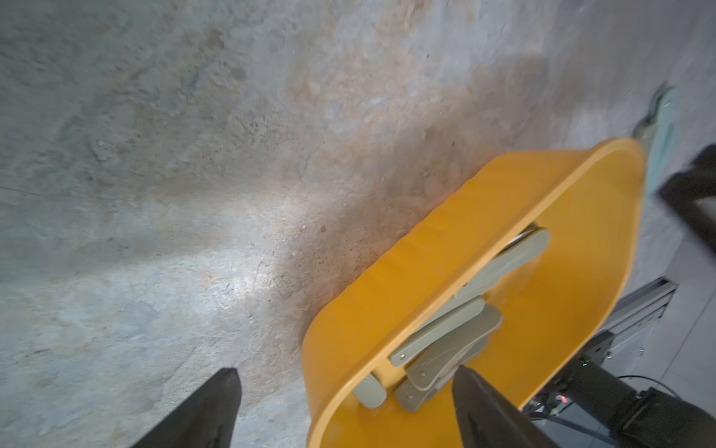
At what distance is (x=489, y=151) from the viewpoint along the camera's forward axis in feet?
0.590

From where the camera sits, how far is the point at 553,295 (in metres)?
0.234

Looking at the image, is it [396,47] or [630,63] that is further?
[630,63]

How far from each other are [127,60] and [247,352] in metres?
0.147

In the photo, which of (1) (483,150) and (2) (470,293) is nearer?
(1) (483,150)

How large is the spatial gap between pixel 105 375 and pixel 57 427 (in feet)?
0.116

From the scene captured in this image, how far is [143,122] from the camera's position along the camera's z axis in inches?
4.02

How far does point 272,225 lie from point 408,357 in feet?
0.479

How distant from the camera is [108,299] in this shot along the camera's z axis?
118 millimetres

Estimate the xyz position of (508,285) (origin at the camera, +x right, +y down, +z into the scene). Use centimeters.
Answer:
(15.5, 4.6, 24.2)

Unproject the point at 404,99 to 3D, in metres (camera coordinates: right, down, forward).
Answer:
(0.032, -0.072, 0.142)

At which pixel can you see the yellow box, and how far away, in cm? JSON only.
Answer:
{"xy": [387, 303], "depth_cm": 13.4}

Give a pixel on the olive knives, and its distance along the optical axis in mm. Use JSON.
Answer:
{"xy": [442, 329], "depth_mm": 203}

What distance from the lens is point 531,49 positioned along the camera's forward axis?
0.539 ft

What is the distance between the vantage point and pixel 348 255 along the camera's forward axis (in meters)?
0.163

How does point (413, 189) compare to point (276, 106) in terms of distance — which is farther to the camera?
point (413, 189)

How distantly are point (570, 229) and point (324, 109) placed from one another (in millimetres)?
221

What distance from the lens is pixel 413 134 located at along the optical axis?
15.1 centimetres

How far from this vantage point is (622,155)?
0.479ft
